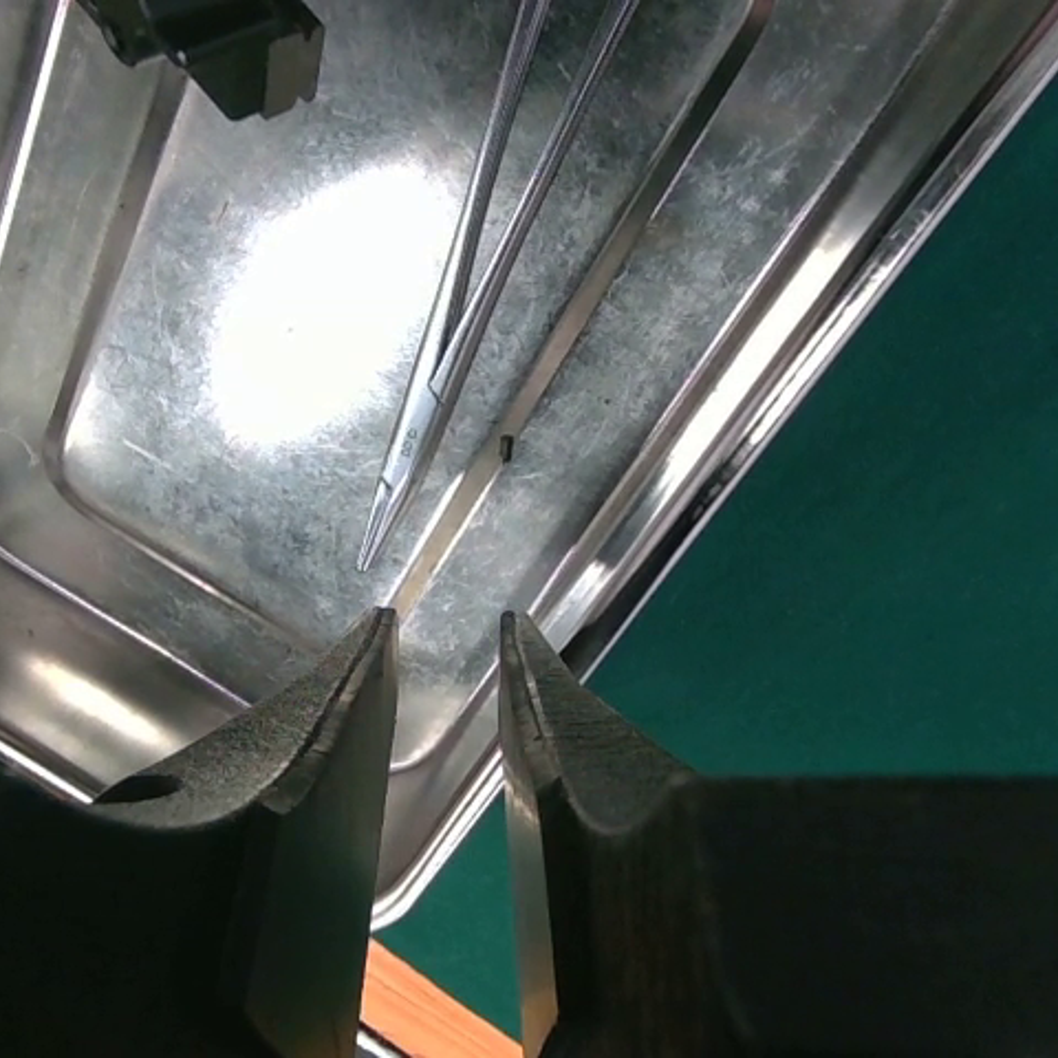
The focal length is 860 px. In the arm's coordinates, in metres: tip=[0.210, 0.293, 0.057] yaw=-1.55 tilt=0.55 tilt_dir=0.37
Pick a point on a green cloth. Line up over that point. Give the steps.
Green cloth: at (942, 583)
Where the gripper would land: (493, 547)
Error right in the picture ≈ 0.091 m
Error up in the picture ≈ 0.000 m
Picture right, in the arm's axes = (cos(yaw), sin(yaw)) = (cos(-1.55), sin(-1.55)) = (0.021, -1.000)
Picture up, in the arm's axes = (-sin(yaw), cos(yaw)) = (1.000, 0.021)
Move = error right * picture right + error up * picture up = 0.091 * (0.021, -1.000) + 0.000 * (1.000, 0.021) = (0.002, -0.091) m
New position = tip + move = (0.210, 0.293) + (0.002, -0.091) = (0.212, 0.202) m
Distance to move = sqrt(0.002^2 + (-0.091)^2) = 0.091 m
Lined up before the move (within 0.02 m)? 0.091 >= 0.02, so no
